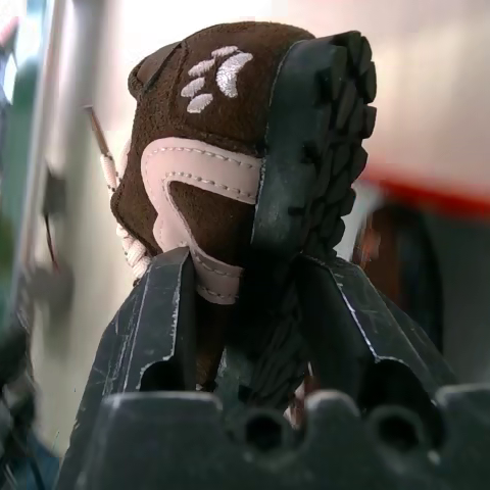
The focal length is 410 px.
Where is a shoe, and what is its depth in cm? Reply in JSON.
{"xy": [244, 160], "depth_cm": 8.8}
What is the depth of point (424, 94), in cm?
22.2
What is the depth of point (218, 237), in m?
0.10
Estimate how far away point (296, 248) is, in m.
0.09
